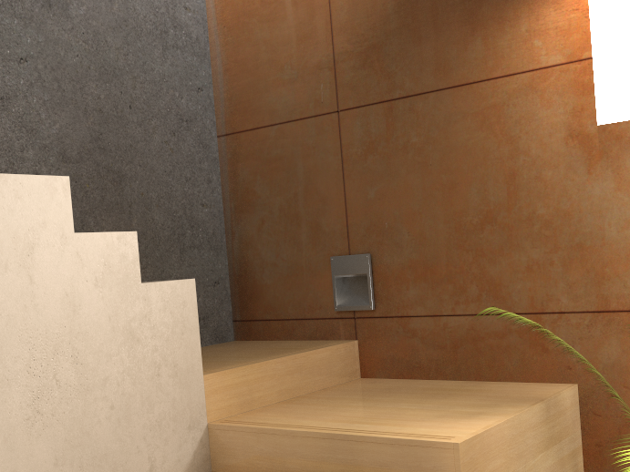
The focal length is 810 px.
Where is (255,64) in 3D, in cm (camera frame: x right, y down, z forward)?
(-29, -86, 412)

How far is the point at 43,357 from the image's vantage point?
249cm

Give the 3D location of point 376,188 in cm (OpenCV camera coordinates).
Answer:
(28, -22, 370)

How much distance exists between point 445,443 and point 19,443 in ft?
4.13

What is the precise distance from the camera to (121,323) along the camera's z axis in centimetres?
273

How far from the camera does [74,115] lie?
143 inches

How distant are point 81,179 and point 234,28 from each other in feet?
3.84

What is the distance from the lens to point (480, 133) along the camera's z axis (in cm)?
337

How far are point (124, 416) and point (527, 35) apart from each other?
211 cm

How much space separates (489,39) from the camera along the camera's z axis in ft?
11.0

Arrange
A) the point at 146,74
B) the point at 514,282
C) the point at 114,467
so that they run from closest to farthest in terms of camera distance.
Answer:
the point at 114,467, the point at 514,282, the point at 146,74

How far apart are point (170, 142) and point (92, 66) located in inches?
20.5

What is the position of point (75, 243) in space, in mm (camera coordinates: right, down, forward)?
(-761, 26, 2614)

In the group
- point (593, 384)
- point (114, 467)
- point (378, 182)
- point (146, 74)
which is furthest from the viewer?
point (146, 74)

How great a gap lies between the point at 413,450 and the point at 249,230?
6.50 ft

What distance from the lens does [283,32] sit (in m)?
4.01

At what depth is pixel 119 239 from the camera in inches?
108

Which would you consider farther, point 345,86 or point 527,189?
point 345,86

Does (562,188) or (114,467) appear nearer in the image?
(114,467)

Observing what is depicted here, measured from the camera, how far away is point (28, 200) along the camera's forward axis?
2.50 m

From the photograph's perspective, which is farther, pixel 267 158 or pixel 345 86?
pixel 267 158

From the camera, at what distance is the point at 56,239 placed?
256 cm

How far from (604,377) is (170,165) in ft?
7.53
